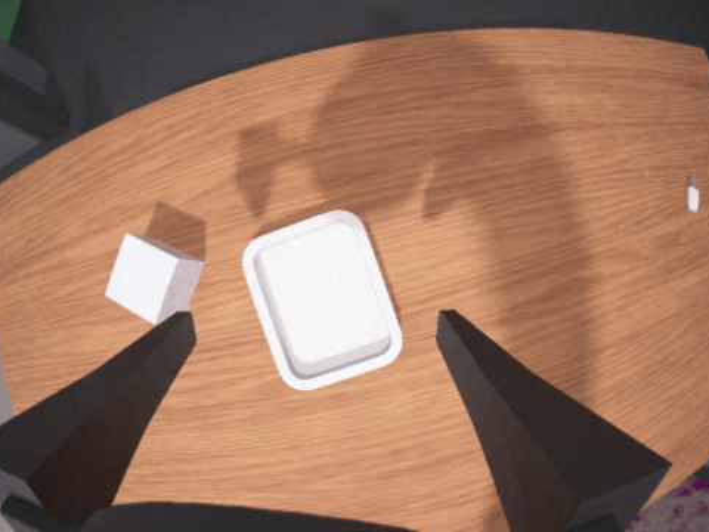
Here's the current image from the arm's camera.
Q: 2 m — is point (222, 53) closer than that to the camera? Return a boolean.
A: True
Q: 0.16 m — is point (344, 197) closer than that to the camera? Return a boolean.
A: False
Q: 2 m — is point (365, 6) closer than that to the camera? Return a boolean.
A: True
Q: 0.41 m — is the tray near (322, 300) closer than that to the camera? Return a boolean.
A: True
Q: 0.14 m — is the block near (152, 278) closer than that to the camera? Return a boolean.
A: False
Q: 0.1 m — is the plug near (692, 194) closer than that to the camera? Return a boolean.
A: False
